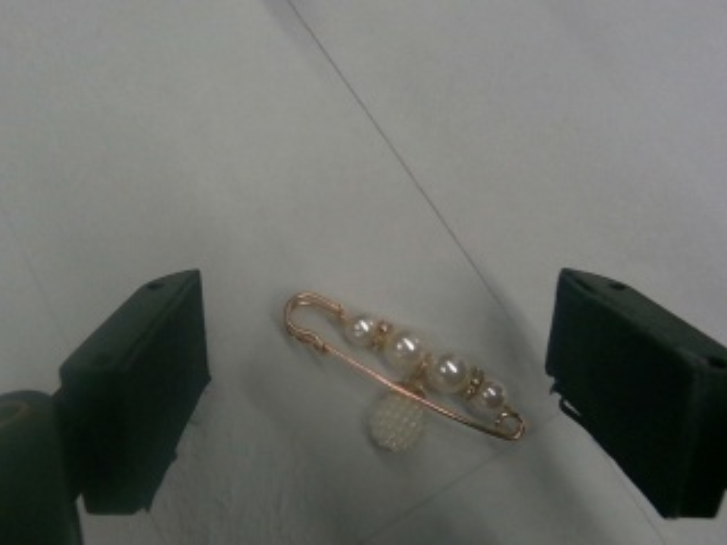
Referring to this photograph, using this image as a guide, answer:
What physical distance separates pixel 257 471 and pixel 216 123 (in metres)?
0.085

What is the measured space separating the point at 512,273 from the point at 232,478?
0.261 feet

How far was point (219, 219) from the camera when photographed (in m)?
0.119

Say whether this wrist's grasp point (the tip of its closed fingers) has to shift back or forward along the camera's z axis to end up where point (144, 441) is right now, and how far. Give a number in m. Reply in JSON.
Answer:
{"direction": "back", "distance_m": 0.046}

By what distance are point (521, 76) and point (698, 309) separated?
0.233 ft

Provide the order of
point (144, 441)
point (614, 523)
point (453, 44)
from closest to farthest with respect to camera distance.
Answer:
point (144, 441), point (614, 523), point (453, 44)

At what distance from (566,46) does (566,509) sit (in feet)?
0.372

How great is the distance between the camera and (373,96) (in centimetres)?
12.7

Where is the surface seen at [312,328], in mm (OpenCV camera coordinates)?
(-12, 13, 115)

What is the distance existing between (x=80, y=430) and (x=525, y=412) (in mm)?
91

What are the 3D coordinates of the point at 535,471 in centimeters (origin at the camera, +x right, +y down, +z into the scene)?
(3.8, 4.4, 11.2)

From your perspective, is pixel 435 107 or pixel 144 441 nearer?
pixel 144 441

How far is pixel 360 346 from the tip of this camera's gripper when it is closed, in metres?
0.011

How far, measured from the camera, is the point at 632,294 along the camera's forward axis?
3.23 inches

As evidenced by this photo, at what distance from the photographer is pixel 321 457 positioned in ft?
0.360

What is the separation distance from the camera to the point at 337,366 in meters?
0.114

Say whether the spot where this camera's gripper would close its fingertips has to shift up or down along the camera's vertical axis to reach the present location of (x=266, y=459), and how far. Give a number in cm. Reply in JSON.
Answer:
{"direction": "down", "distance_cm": 3.6}

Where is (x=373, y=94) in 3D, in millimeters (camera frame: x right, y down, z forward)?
(2, -46, 127)

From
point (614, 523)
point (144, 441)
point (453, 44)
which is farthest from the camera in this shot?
point (453, 44)

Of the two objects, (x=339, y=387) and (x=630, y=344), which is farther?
(x=339, y=387)

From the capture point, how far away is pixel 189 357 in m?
0.084

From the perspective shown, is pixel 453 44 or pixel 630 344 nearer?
pixel 630 344

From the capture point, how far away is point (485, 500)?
11.0 centimetres

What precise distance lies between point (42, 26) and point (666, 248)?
6.72 inches

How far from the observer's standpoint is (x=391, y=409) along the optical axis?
110 mm

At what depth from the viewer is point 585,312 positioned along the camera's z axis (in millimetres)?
82

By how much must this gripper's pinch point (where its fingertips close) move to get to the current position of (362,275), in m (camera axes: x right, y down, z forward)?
(-0.002, -0.006, 0.005)
